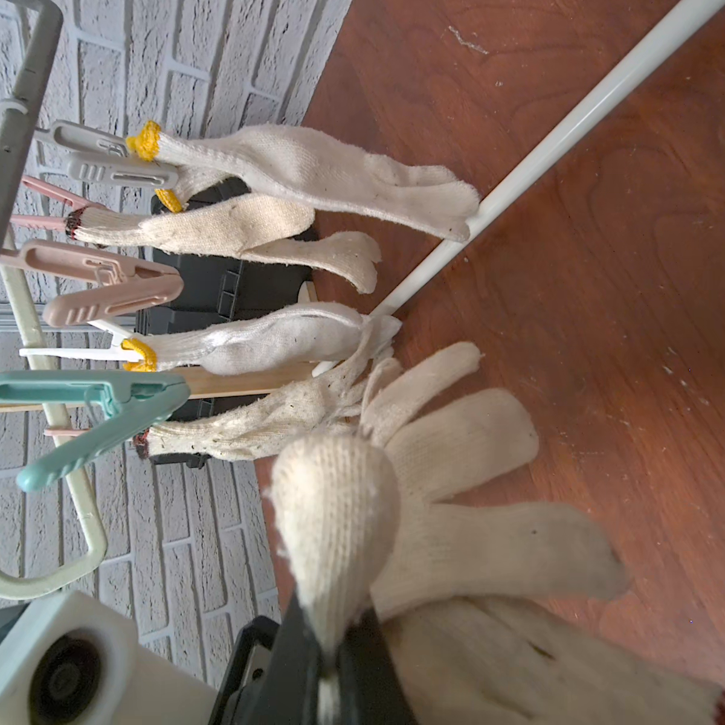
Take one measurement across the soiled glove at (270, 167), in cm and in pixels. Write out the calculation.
True size ~ 18.5 cm
Edge pixels: (158, 152), (478, 197)
Size in the image = sqrt((478 - 158)**2 + (197 - 152)**2) = 323 px
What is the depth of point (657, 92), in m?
0.196
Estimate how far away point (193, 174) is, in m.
0.240
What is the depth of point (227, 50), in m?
0.449
